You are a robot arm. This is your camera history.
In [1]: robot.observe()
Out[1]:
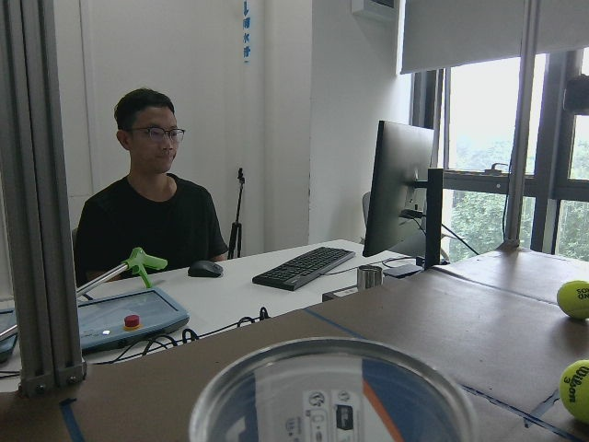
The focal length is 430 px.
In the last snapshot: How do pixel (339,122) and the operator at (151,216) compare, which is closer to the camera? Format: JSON {"result": "operator at (151,216)"}
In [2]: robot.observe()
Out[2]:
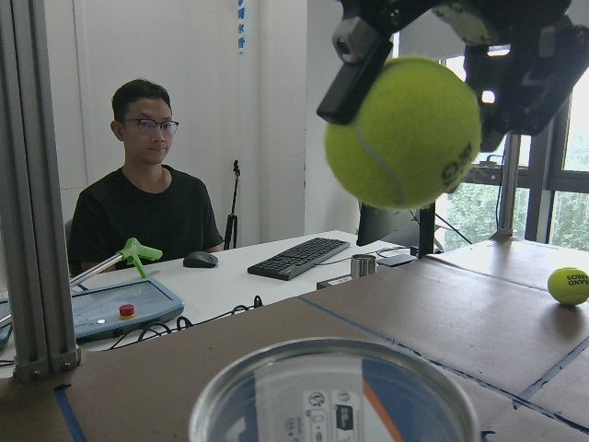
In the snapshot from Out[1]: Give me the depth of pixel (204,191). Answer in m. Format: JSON {"result_m": 1.56}
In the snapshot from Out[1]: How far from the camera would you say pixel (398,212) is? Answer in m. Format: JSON {"result_m": 1.13}
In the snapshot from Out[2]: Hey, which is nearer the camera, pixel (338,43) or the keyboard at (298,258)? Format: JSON {"result": "pixel (338,43)"}
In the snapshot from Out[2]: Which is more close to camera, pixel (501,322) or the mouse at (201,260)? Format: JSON {"result": "pixel (501,322)"}
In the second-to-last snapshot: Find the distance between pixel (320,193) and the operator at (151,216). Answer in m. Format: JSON {"result_m": 1.27}
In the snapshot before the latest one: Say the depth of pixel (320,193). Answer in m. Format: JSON {"result_m": 2.48}
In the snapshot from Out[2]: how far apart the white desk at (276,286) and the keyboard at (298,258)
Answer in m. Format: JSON {"result_m": 0.22}
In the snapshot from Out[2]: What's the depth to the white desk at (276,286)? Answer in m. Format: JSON {"result_m": 1.13}
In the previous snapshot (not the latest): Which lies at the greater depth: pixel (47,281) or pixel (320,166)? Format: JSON {"result": "pixel (320,166)"}
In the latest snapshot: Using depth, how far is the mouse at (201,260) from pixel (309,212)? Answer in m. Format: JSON {"result_m": 1.26}
